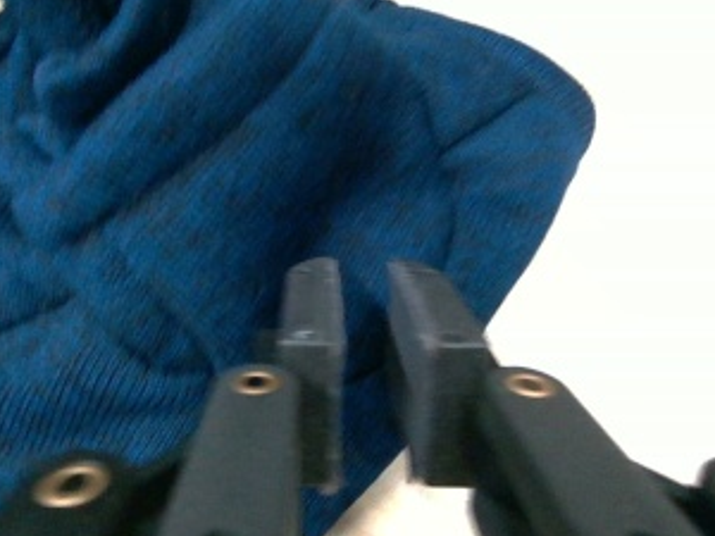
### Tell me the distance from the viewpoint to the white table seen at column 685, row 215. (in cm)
Roughly 15 cm from the viewpoint.

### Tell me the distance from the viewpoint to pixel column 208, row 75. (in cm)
Roughly 9 cm from the viewpoint.

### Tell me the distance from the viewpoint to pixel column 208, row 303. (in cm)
Roughly 11 cm from the viewpoint.

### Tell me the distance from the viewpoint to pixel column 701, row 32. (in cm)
Roughly 19 cm from the viewpoint.

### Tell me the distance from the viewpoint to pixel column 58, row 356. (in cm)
Roughly 11 cm from the viewpoint.

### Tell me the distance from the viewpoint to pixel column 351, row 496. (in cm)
Roughly 10 cm from the viewpoint.

